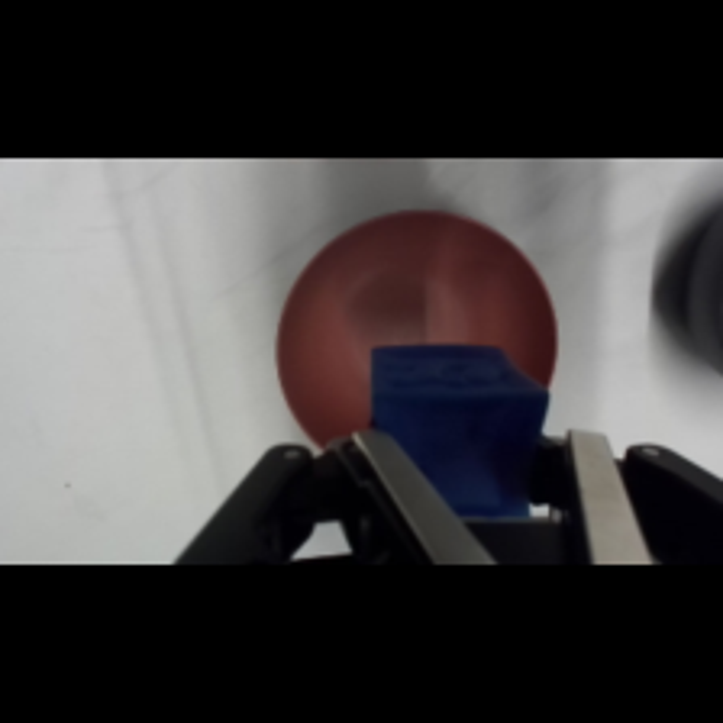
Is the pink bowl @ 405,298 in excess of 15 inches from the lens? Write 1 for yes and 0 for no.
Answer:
0
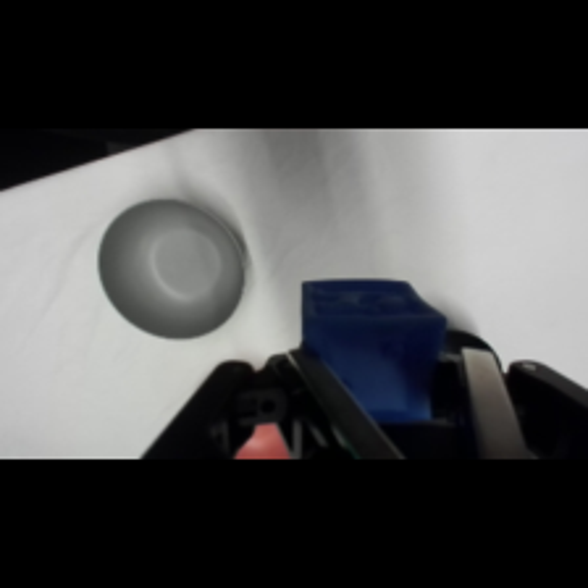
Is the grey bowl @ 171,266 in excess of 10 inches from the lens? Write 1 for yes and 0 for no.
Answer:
1
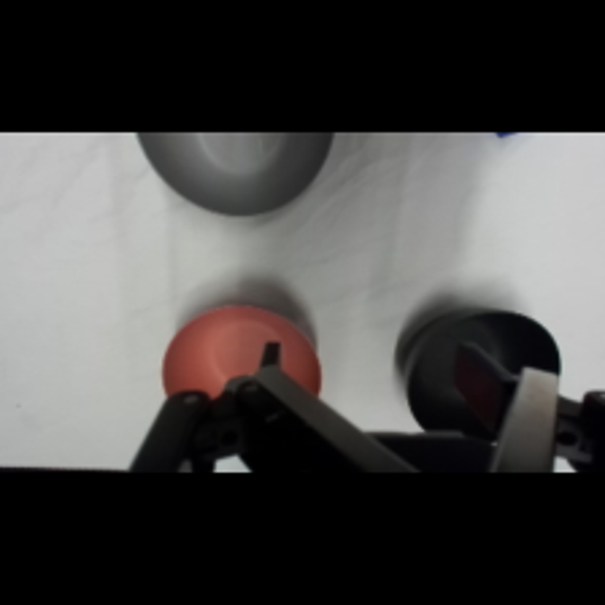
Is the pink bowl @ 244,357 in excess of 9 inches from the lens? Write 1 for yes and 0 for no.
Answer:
1
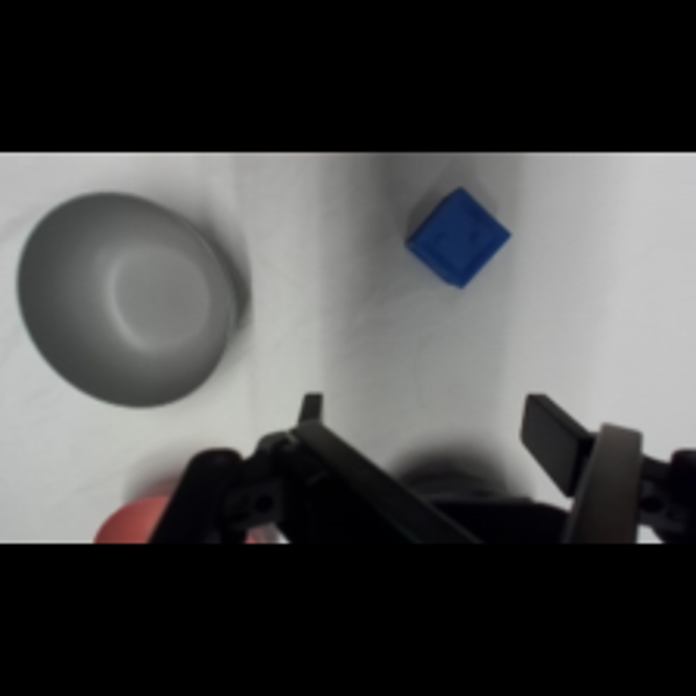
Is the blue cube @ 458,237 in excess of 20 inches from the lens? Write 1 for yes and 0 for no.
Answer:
0
